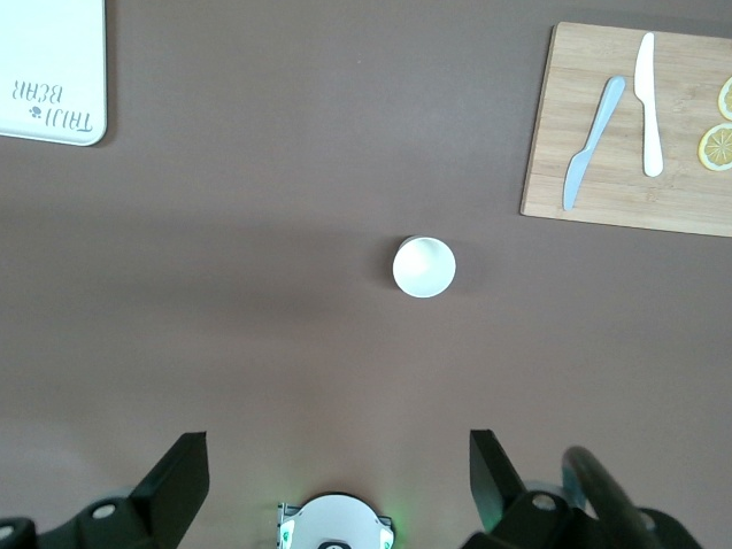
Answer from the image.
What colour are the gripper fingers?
Black.
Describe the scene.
A gripper with two dark fingers is over a plain grey-brown surface with a small round white object near the middle. A wooden board holding two knives and yellow citrus slices is at the top right. A white object with rounded corners and printed lettering is at the top left, and a rounded white device with green lights is at the bottom.
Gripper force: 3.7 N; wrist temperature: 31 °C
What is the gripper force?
3.7 N.
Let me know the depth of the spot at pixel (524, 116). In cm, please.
About 58.0 cm.
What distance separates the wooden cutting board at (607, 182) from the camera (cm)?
About 58.6 cm.
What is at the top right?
It is a wooden cutting board with two knives and citrus slices on it.
